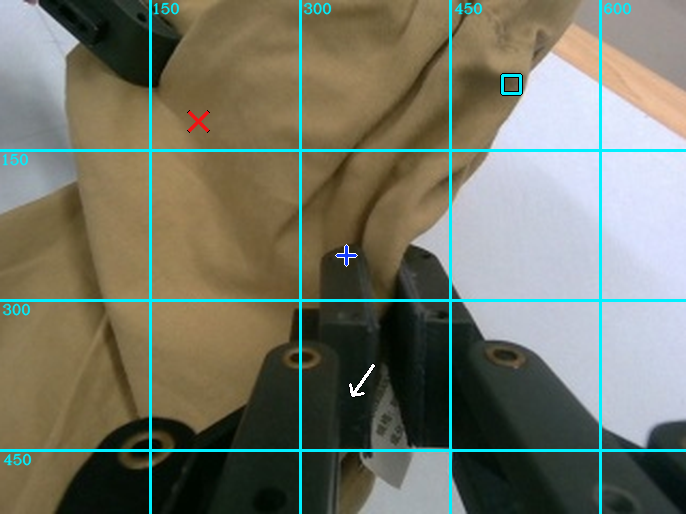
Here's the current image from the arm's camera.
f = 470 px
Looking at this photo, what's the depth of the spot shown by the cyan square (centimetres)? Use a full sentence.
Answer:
Measured from the camera, the spot shown by the cyan square is 9.1 cm away.
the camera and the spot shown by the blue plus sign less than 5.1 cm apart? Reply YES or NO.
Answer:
NO.
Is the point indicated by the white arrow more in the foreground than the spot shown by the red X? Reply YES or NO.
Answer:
YES.
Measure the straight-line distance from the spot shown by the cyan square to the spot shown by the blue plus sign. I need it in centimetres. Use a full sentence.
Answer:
Going straight from the spot shown by the cyan square to the spot shown by the blue plus sign covers 4.7 cm.
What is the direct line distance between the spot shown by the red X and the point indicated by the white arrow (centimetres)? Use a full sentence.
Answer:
The vector from the spot shown by the red X to the point indicated by the white arrow has a length of 9.8 cm.
